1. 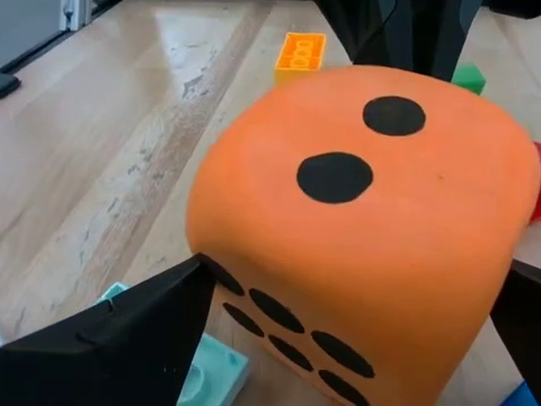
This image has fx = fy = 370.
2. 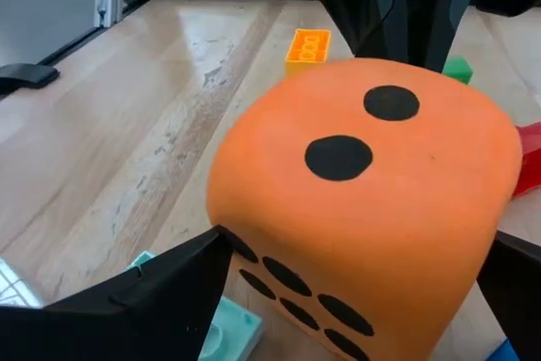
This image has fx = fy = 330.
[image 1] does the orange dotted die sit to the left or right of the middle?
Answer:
Right.
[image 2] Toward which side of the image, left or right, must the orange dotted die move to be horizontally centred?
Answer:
Left.
